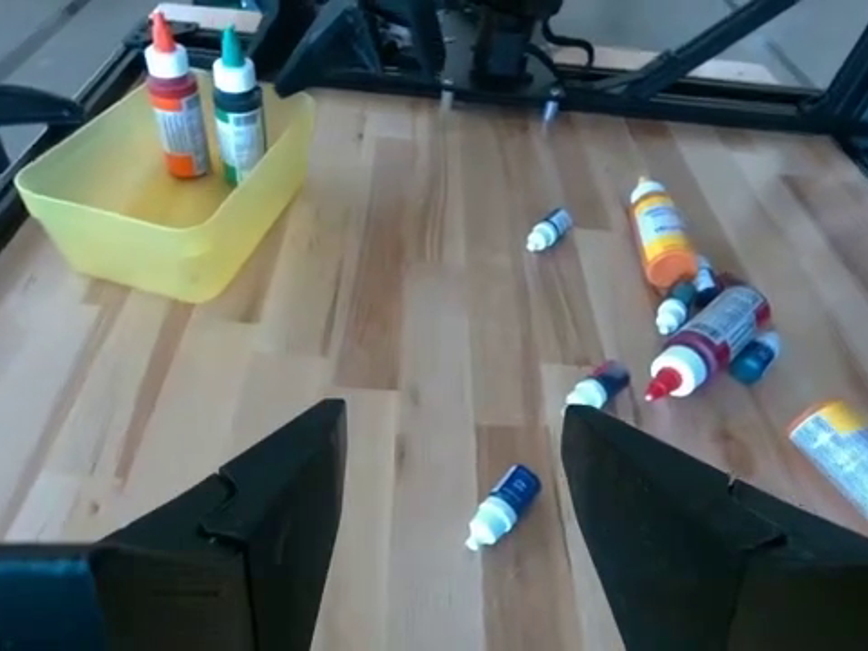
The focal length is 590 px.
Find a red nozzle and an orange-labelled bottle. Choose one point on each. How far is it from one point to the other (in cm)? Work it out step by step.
Red nozzle: at (668, 380), depth ≈ 34.6 cm
Orange-labelled bottle: at (668, 252), depth ≈ 41.8 cm
Difference in the image plane ≈ 9.1 cm
Depth difference = 41.8 − 34.6 = 7.2 cm
Straight-line distance = √(difference in the image plane² + depth difference²) = √(9.1² + 7.2²) = 11.6 cm
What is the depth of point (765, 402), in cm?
36.7
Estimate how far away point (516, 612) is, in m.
0.268
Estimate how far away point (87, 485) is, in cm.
29.1
